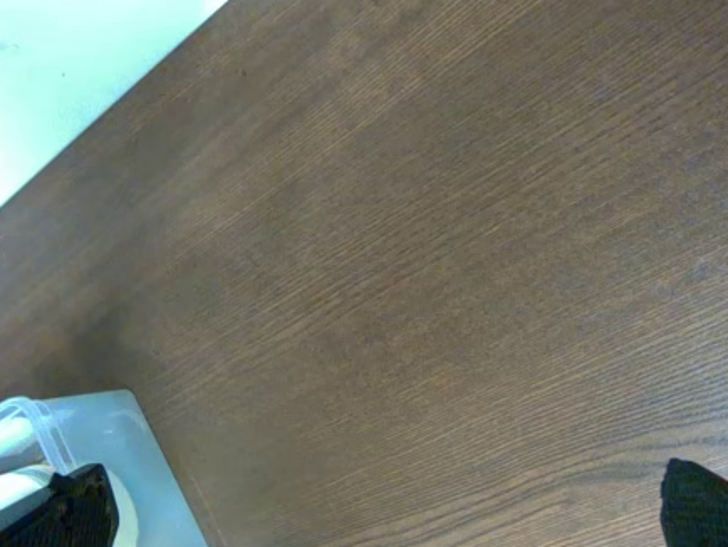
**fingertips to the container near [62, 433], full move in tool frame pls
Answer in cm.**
Left 21.2 cm, down 16.5 cm, forward 21.9 cm.

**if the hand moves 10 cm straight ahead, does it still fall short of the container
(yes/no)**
Yes.

